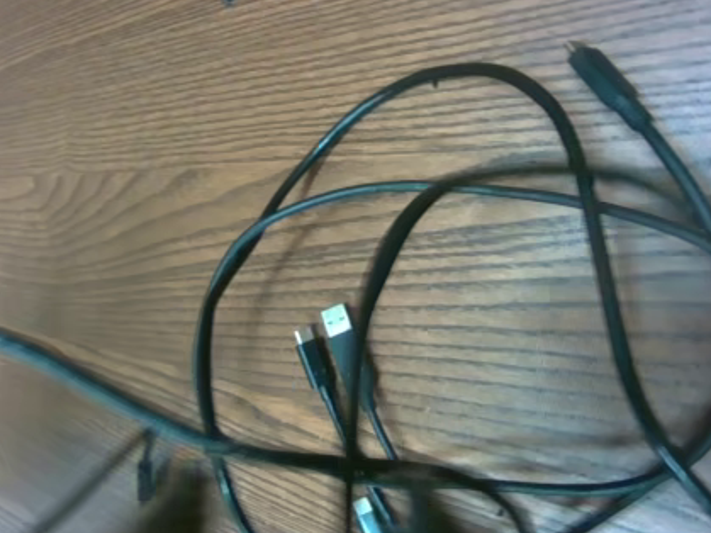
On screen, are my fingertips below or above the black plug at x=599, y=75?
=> below
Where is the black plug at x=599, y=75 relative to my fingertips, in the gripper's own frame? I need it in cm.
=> right by 9.6 cm, then up by 5.9 cm, then forward by 12.9 cm
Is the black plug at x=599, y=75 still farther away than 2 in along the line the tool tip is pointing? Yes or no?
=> yes
